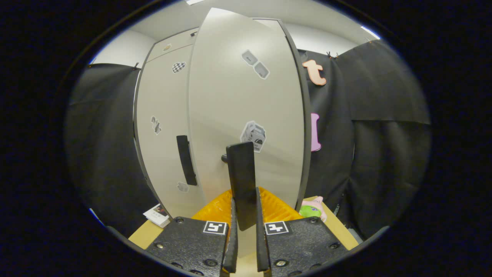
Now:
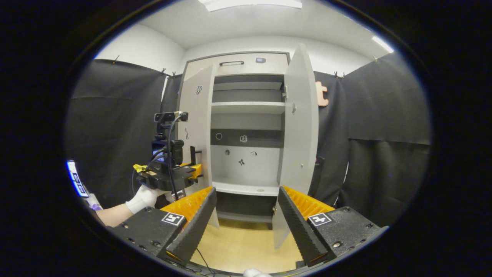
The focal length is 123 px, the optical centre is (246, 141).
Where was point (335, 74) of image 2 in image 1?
[328, 53]
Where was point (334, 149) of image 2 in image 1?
[339, 128]
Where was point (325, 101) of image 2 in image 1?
[322, 80]
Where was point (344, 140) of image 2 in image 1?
[347, 122]
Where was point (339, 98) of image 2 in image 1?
[336, 77]
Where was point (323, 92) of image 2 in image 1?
[319, 71]
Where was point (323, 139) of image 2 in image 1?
[327, 118]
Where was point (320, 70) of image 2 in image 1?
[311, 49]
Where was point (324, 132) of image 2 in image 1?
[326, 112]
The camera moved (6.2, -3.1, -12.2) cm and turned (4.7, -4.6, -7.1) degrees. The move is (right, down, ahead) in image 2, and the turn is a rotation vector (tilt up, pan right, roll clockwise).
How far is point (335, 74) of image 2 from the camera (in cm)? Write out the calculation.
In image 1: (328, 53)
Lens distortion: too large to triangulate
Depth by eye ≈ 81.9 cm
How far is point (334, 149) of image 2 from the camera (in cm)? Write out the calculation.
In image 1: (339, 128)
Lens distortion: too large to triangulate
Depth by eye ≈ 83.7 cm
